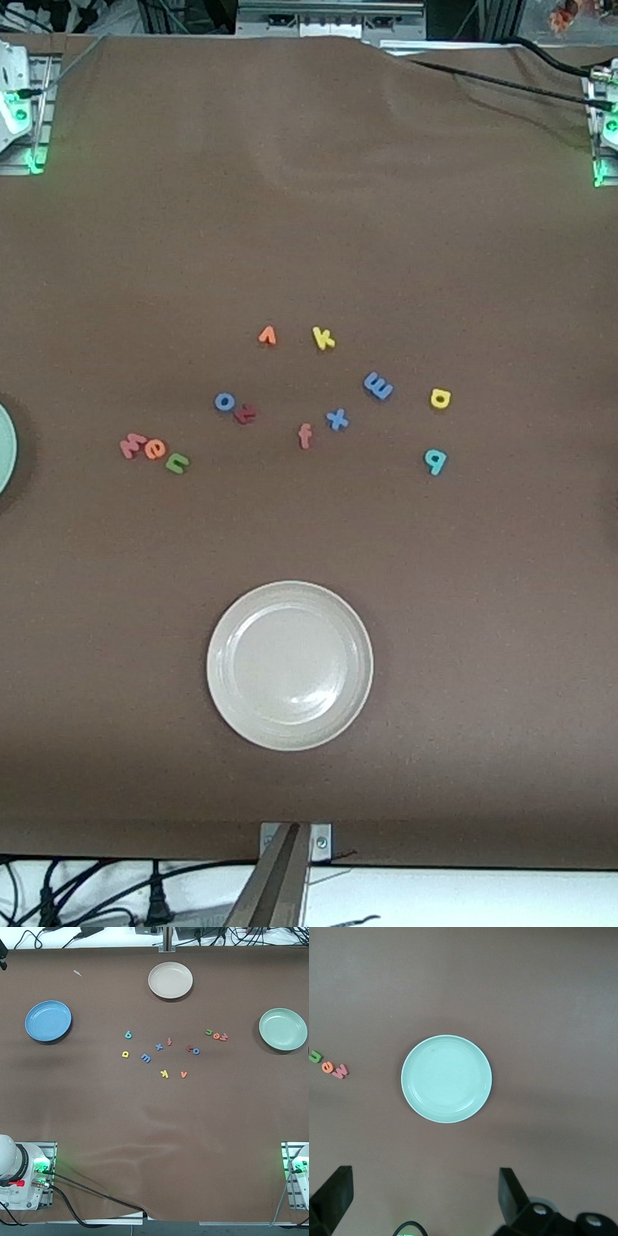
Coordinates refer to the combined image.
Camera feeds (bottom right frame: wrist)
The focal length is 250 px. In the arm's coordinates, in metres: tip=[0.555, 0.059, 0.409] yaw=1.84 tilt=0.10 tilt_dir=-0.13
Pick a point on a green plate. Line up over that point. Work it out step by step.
Green plate: at (446, 1078)
Spot straight below the gripper: (444, 1072)
Offset right in the picture ~ 0.004 m
Offset up in the picture ~ -0.015 m
Picture right, in the arm's axes = (cos(yaw), sin(yaw)) = (cos(1.84), sin(1.84)) = (-0.266, 0.964)
Picture up, in the arm's axes = (-sin(yaw), cos(yaw)) = (-0.964, -0.266)
Move = offset right * picture right + offset up * picture up = 0.004 * (-0.266, 0.964) + (-0.015) * (-0.964, -0.266) = (0.013, 0.008) m
New position = tip + move = (0.555, 0.059) + (0.013, 0.008) = (0.568, 0.067) m
Length of the move = sqrt(0.013**2 + 0.008**2) = 0.015 m
Already lined up (within 0.02 m)? 0.015 < 0.02, so yes
